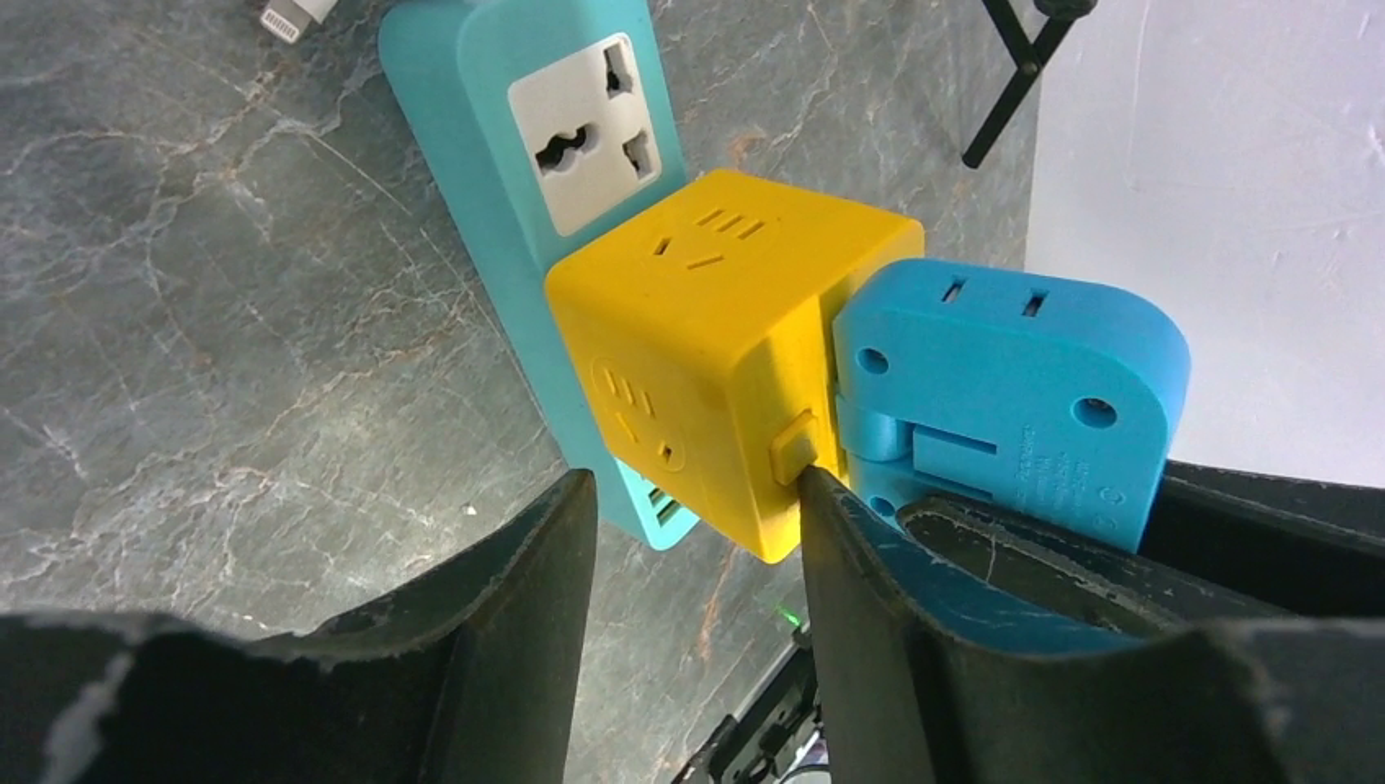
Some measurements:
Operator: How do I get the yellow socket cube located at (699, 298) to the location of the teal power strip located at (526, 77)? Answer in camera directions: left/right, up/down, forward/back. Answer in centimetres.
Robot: 3.4 cm left, 4.4 cm up, 0.4 cm forward
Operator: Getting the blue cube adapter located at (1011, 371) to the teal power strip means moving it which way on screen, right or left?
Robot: Left
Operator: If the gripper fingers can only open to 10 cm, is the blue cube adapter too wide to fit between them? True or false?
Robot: False
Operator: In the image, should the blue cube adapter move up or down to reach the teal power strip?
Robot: Up
